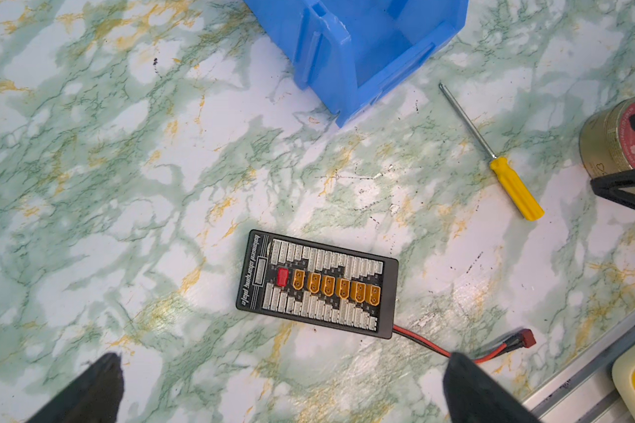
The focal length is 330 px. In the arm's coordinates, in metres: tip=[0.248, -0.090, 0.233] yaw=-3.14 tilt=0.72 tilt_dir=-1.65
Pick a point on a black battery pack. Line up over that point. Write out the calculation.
Black battery pack: at (311, 282)
Where the gripper would land: (256, 306)
Offset right in the image ≈ 0.049 m
Offset up in the image ≈ 0.020 m
Image right, in the arm's axes = (cos(yaw), sin(yaw)) = (cos(-3.14), sin(-3.14)) = (-1.000, -0.002)
Image up, in the arm's axes = (-sin(yaw), cos(yaw)) = (0.002, -1.000)
Move = offset right * image right + offset up * image up = 0.049 * (-1.000, -0.002) + 0.020 * (0.002, -1.000) = (-0.049, -0.020) m
New position = tip + move = (0.248, -0.090) + (-0.049, -0.020) = (0.199, -0.110) m
Length of the move = sqrt((-0.049)^2 + (-0.020)^2) = 0.053 m
Already lined up (within 0.02 m)? 0.053 >= 0.02, so no
